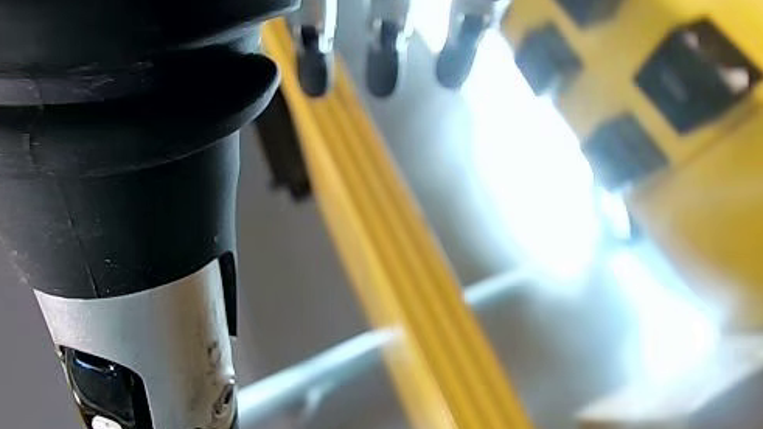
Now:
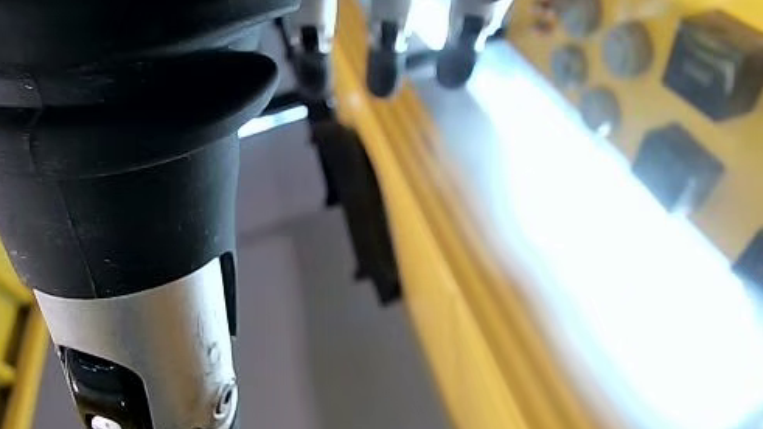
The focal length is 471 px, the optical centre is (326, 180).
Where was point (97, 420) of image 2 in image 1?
on the gripper
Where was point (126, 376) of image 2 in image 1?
on the gripper
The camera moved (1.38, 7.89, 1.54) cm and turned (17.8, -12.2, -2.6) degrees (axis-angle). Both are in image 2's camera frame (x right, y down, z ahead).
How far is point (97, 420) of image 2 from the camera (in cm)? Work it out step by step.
Match in image 1: it moves with the camera, so can't triangulate
Depth by eye ≈ 7.1 cm
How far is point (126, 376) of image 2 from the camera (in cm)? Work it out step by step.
Match in image 1: it moves with the camera, so can't triangulate
Depth by eye ≈ 6.8 cm
